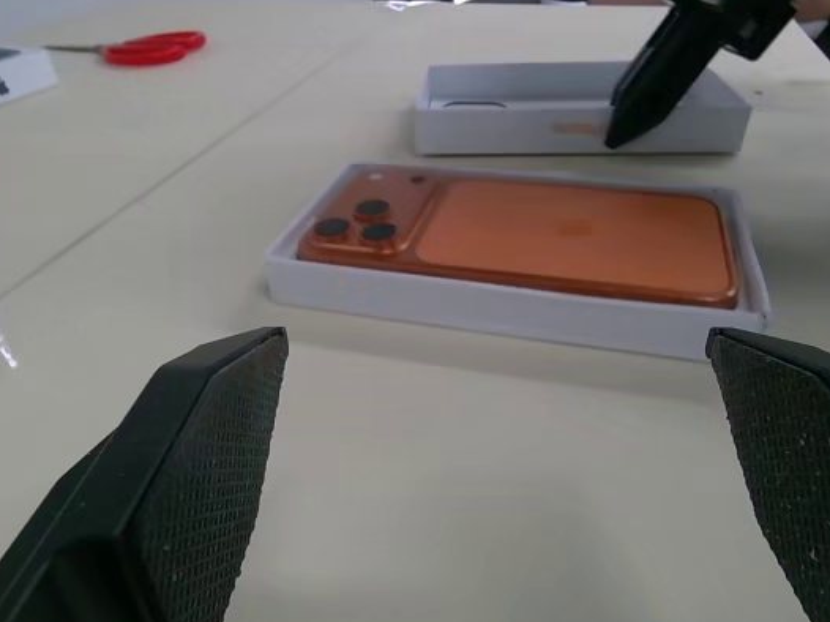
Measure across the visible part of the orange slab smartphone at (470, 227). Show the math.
Real size ~ 15.8 cm
Opposite edges: (323, 213), (731, 253)
Apparent size = sqrt((731 - 323)**2 + (253 - 213)**2) = 410 px
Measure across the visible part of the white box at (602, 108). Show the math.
Real size ~ 17.6 cm
Opposite edges: (417, 108), (750, 108)
Apparent size = 750 - 417 = 333 px
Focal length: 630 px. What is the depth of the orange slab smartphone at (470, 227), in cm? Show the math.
Depth = focal length * real size / apparent size = 630 * 15.8 / 410 = 24.3 cm
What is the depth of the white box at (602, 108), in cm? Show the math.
Depth = focal length * real size / apparent size = 630 * 17.6 / 333 = 33.3 cm
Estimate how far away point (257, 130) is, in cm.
39.7
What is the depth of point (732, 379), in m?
0.095
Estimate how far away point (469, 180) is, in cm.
28.1
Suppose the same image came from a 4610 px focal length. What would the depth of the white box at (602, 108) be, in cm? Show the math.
Depth = focal length * real size / apparent size = 4610 * 17.6 / 333 = 243.7 cm
